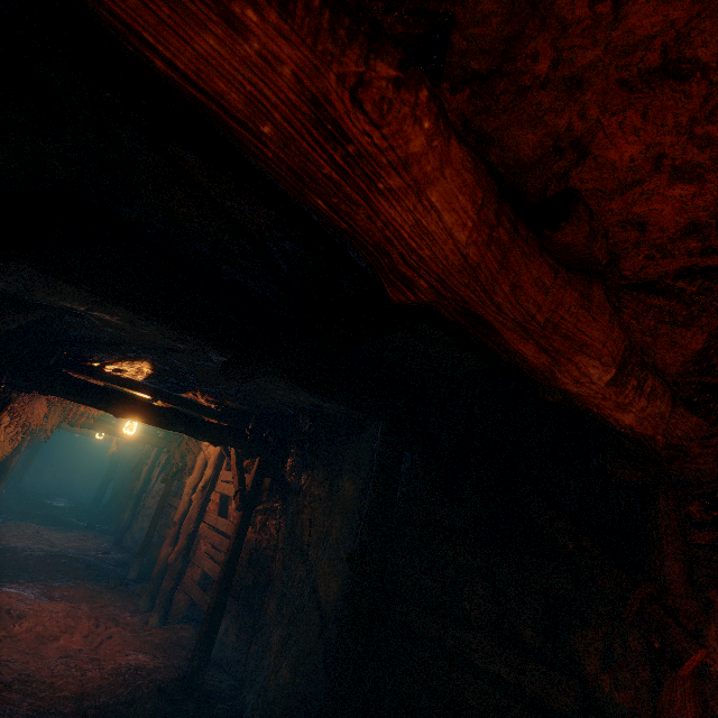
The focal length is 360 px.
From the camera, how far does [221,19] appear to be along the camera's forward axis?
568mm

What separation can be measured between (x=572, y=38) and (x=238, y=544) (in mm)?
7453

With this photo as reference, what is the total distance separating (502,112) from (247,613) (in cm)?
858

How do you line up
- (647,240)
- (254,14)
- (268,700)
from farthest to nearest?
(268,700), (647,240), (254,14)

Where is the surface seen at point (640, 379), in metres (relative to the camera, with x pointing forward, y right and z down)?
(1.45, 1.14, 0.08)

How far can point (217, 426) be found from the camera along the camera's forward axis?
6355 mm

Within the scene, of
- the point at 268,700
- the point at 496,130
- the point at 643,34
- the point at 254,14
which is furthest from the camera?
the point at 268,700

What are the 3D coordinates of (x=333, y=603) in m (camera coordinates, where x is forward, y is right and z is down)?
(4.80, -0.34, 3.27)

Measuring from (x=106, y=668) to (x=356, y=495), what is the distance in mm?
4812

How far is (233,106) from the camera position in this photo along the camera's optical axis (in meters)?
0.66

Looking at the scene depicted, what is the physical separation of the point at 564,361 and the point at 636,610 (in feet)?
6.17

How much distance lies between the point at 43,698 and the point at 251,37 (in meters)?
7.61

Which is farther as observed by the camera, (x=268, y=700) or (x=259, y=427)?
(x=259, y=427)

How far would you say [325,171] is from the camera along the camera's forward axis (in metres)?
0.74

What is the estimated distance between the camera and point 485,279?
0.98 meters

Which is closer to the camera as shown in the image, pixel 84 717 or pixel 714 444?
pixel 714 444

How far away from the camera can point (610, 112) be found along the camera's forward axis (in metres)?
1.29

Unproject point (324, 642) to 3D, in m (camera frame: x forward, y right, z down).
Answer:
(4.66, -0.44, 3.68)

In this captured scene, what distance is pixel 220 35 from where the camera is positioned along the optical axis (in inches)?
22.9

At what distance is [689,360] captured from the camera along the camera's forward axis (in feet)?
6.78

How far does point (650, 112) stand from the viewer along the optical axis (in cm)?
125

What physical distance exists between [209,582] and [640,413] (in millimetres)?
9598

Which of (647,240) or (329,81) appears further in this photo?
(647,240)
